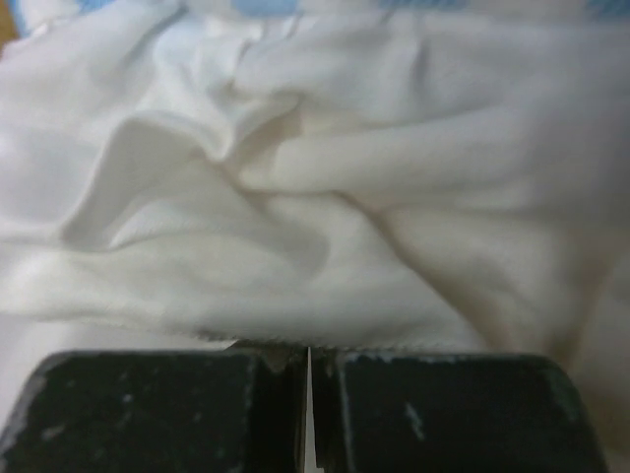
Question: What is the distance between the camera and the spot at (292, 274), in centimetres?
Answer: 5.4 cm

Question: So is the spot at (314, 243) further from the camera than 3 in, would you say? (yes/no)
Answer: no

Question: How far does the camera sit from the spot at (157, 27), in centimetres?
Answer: 5.6 cm

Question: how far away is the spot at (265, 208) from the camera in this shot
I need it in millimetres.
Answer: 56 mm

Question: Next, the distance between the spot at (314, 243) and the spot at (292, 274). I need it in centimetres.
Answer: 0.5 cm

